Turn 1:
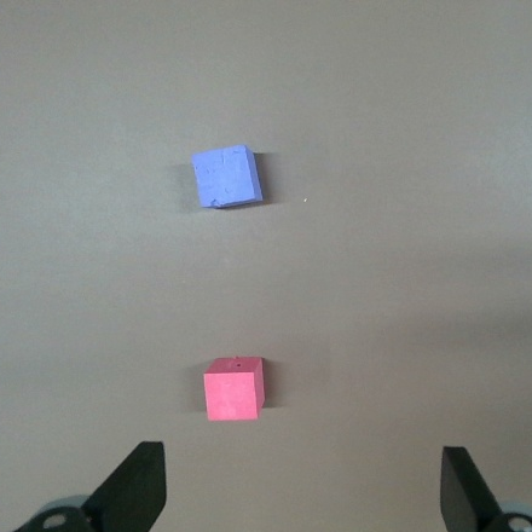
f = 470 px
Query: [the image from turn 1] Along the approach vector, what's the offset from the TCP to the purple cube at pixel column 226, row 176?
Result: Roughly 36.3 centimeters
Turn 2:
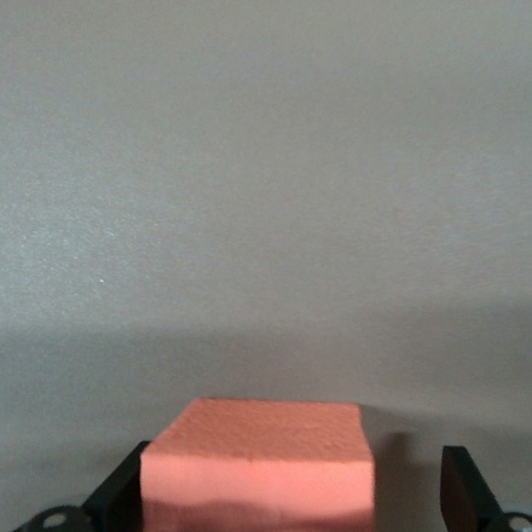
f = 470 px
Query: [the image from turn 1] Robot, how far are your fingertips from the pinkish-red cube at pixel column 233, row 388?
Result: Roughly 40.4 centimeters
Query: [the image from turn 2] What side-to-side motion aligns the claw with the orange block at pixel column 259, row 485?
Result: 0.8 centimeters left
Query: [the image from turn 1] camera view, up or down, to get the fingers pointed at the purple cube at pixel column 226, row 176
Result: Up
